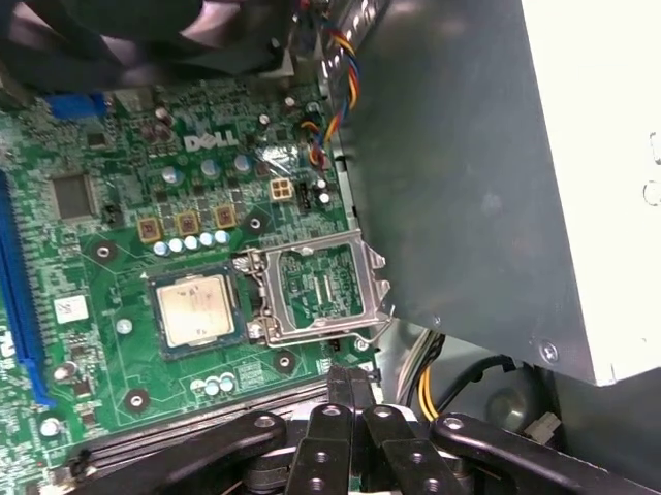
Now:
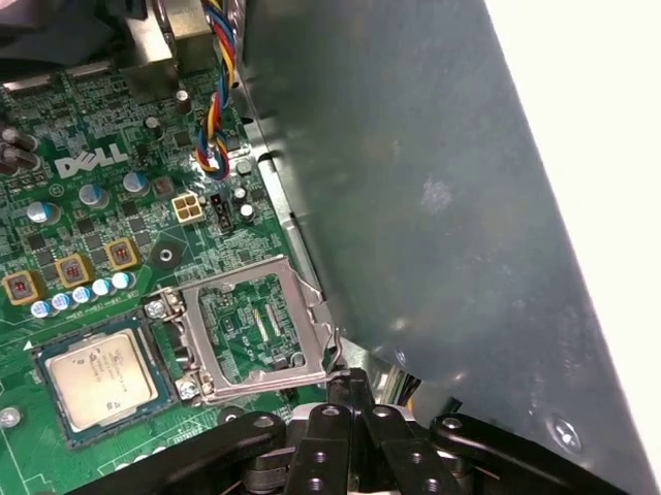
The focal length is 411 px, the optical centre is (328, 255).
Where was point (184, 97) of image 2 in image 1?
[291, 103]
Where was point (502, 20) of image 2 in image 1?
[548, 115]
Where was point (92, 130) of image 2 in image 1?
[215, 118]
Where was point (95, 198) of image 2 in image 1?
[213, 170]
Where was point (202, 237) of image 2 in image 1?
[284, 214]
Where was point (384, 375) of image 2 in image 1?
[407, 350]
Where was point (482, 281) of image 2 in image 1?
[512, 258]
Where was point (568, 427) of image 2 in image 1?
[552, 347]
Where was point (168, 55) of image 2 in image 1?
[292, 72]
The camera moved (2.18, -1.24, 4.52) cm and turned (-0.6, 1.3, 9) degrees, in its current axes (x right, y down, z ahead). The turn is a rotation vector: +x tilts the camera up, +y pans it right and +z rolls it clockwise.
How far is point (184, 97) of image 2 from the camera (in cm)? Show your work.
Same point in image 1: (291, 103)
Lens distortion: small
Without the rotation = (291, 103) rotated by (0.6, -1.3, -9) degrees = (258, 106)
Parallax in x = 258 - 184 = 74 px
Pixels from centre = 258 - 328 = -70 px
Depth = (focal length * move right - pixels from centre * move ahead) / parallax = (411 * 2.18 - (-70) * 4.52) / 74 = (895.98 - (-316.4)) / 74 = 1212.38 / 74 = 16.4 cm
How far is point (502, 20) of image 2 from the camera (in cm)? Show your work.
Same point in image 1: (548, 115)
Lens distortion: small
Without the rotation = (548, 115) rotated by (0.6, -1.3, -9) degrees = (512, 80)
Parallax in y = 80 - 20 = 60 px
Pixels from centre = 80 - 255 = -175 px
Depth = (focal length * move down - pixels from centre * move ahead) / parallax = (411 * (-1.24) - (-175) * 4.52) / 60 = (-509.64 - (-791)) / 60 = 281.36 / 60 = 4.7 cm
